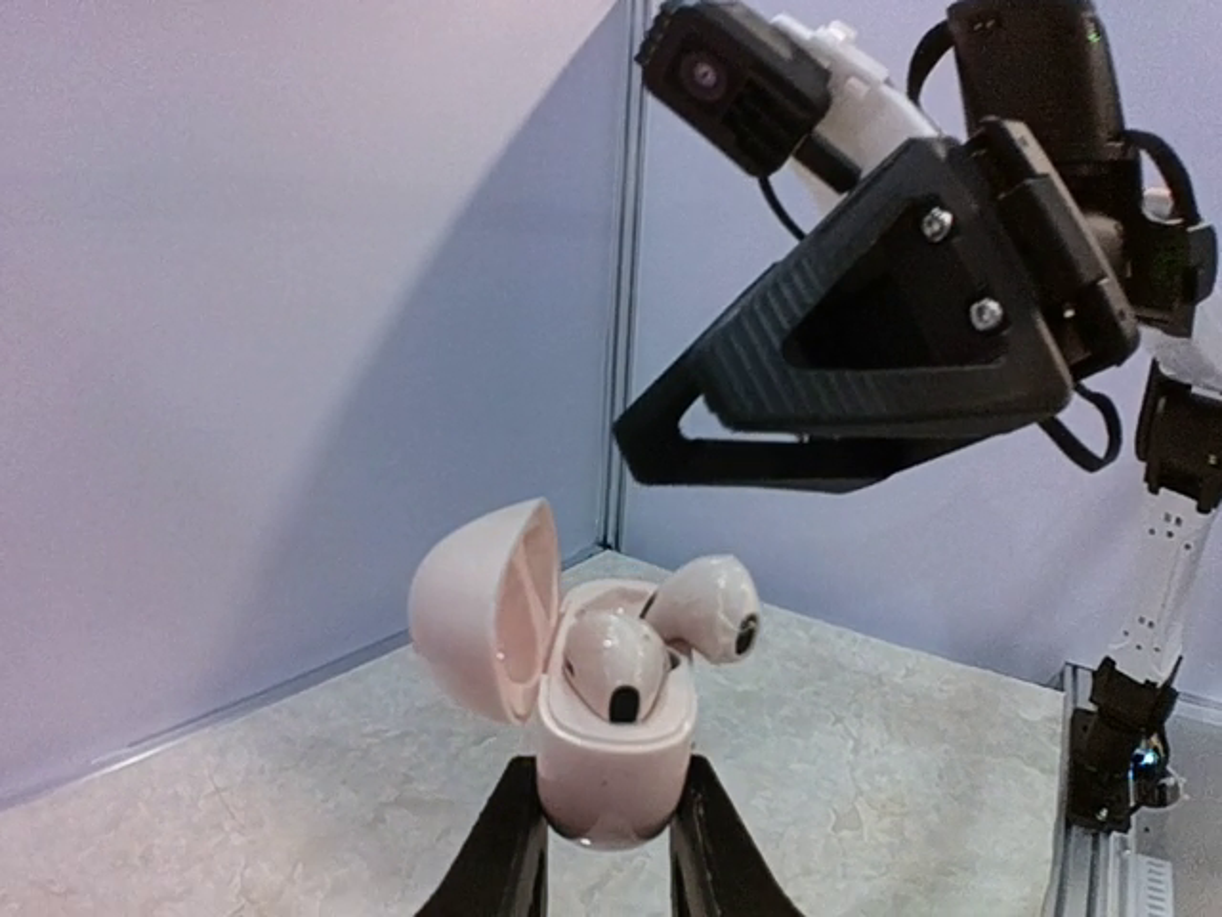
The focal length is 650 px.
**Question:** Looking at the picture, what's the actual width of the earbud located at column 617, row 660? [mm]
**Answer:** 13

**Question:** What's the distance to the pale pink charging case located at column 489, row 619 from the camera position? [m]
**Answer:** 0.073

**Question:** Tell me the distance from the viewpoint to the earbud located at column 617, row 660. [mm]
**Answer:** 77

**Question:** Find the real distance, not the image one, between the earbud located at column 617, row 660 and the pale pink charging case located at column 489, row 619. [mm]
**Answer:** 17

